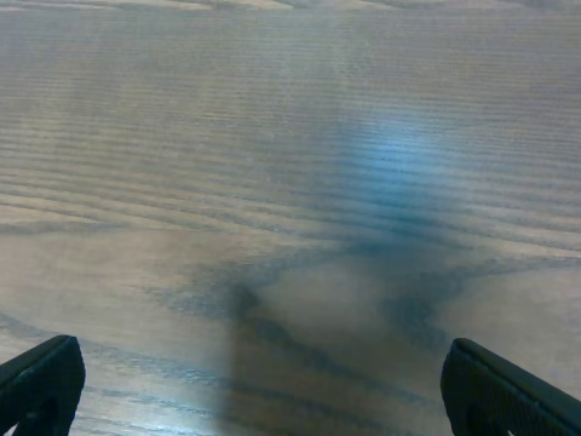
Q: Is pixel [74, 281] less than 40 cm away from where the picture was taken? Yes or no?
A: Yes
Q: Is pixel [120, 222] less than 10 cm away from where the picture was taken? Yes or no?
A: No
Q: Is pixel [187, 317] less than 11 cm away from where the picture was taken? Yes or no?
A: No
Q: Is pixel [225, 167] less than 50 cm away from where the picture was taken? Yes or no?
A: Yes
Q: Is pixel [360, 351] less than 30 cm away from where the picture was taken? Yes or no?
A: Yes
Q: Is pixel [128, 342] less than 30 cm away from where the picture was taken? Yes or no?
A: Yes
